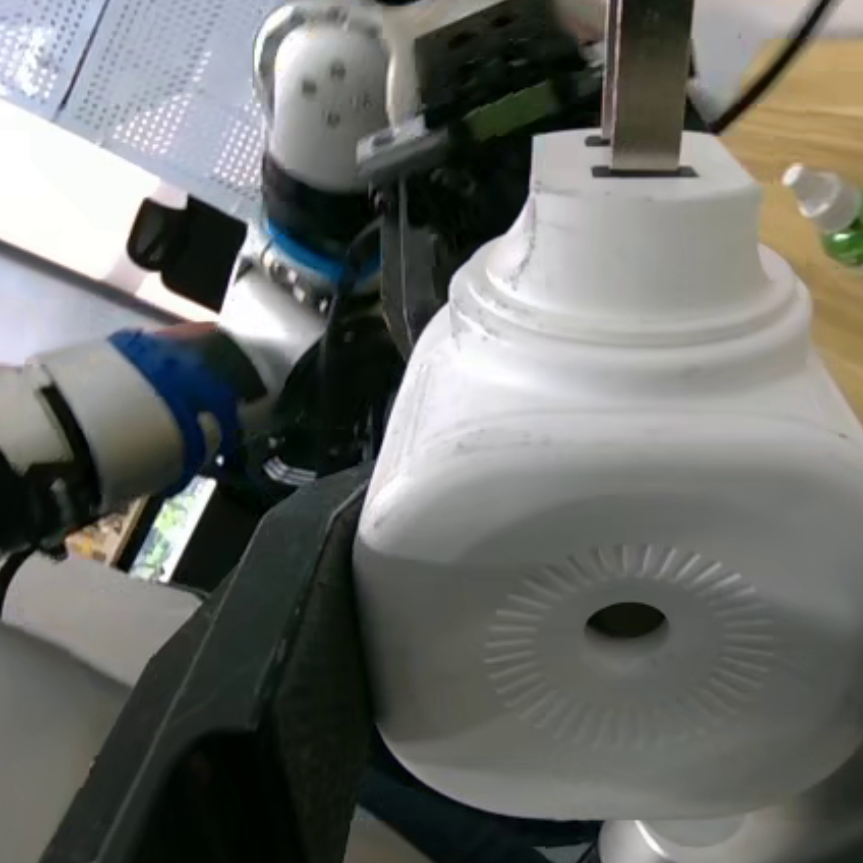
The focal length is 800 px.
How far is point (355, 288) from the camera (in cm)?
29.6
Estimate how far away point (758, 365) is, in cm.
7.4
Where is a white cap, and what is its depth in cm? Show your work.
Pixel: (827, 198)
Edges: (790, 170), (856, 221)
Apparent span = √((856 − 790)² + (221 − 170)²) = 83 px
Actual span ≈ 4.5 cm
Distance = focal length × actual span / apparent span = 800 × 4.5 / 83 = 43.4 cm
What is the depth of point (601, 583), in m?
0.076
